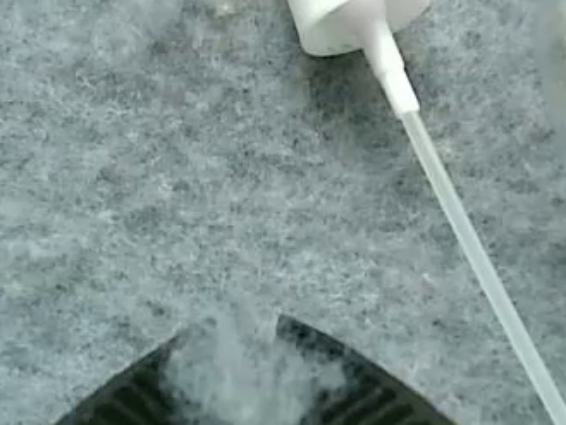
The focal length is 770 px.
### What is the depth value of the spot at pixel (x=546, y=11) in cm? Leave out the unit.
14.2

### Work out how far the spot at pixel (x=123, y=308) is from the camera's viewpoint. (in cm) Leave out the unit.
13.9

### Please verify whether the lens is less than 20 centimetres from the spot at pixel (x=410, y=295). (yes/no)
yes

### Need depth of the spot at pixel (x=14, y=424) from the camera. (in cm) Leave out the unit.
13.7

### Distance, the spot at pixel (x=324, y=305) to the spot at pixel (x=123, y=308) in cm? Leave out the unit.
3.6

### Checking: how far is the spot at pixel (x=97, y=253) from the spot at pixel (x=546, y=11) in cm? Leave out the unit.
9.2

